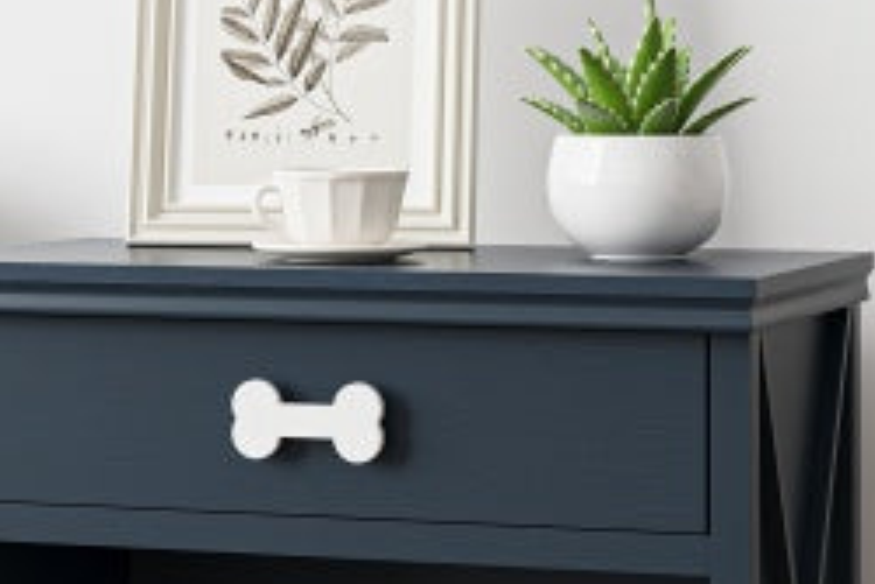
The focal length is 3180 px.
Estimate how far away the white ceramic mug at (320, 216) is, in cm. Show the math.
Edges: (252, 211), (402, 211)
Actual size ≈ 11.5 cm
Size in pixels = 402 − 252 = 150 px
Depth = focal length × actual size ÷ size in pixels = 3180 × 11.5 ÷ 150 = 243.8 cm
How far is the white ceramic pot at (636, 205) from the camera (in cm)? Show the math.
Edges: (546, 195), (726, 195)
Actual size ≈ 13.9 cm
Size in pixels = 726 − 546 = 180 px
Depth = focal length × actual size ÷ size in pixels = 3180 × 13.9 ÷ 180 = 245.6 cm
